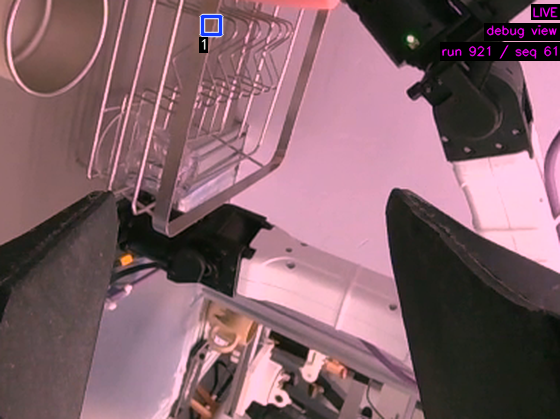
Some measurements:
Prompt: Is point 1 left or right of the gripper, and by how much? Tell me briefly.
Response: 3 centimetres left, more or less.

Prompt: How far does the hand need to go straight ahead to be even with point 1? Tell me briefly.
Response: 23 centimetres.

